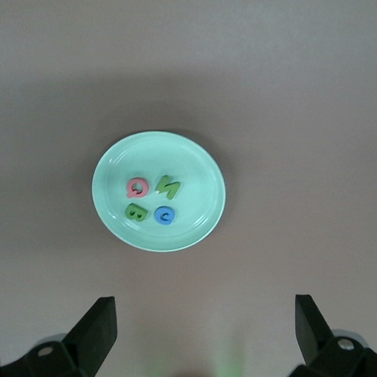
Centering the claw on the green plate at (202,198) means moving it 2.3 centimetres to the left and 0.9 centimetres up.
The green plate at (202,198) lies ahead of the gripper tips, along the gripper axis, by 32.5 centimetres.
